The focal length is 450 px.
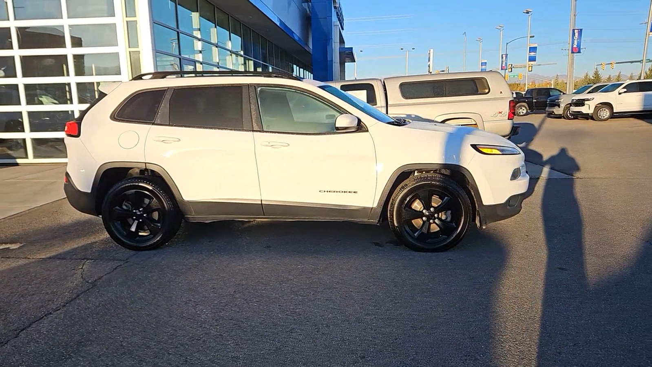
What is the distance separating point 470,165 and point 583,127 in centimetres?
1690

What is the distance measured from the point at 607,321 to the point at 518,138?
45.7ft

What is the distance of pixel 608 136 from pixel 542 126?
5505 mm

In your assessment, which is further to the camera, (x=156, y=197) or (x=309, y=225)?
(x=309, y=225)

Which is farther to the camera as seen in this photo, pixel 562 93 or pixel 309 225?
pixel 562 93

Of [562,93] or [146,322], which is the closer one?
[146,322]

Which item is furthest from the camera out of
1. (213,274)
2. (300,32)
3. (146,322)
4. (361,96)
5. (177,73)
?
(300,32)

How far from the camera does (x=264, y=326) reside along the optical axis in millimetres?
3244

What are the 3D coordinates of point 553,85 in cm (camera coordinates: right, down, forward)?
(3458, -1481, 6812)

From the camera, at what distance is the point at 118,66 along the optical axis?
1037 cm

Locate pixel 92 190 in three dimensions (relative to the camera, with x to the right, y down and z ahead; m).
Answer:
(-2.55, 0.08, 4.89)

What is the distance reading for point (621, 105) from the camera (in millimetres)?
20391

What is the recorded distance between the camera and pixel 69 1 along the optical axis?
34.0 ft

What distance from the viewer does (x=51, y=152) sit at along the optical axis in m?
11.1

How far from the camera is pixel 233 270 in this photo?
4297 millimetres

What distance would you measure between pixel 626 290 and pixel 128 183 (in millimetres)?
4771

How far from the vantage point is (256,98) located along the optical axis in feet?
15.7

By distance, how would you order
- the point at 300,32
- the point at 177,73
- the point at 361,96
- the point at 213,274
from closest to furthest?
1. the point at 213,274
2. the point at 177,73
3. the point at 361,96
4. the point at 300,32

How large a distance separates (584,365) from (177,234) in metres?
4.41

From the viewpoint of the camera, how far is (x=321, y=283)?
13.0 ft

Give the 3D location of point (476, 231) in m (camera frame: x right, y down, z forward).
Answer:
(1.80, 0.57, 5.35)

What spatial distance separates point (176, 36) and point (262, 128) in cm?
893

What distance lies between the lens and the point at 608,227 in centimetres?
541
